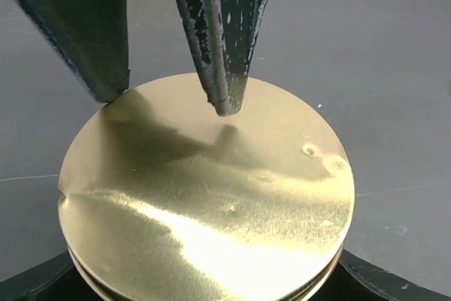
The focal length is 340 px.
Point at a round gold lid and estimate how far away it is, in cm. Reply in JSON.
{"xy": [202, 216], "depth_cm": 8.6}
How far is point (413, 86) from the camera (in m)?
0.210
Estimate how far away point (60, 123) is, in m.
0.196
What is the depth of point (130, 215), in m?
0.087
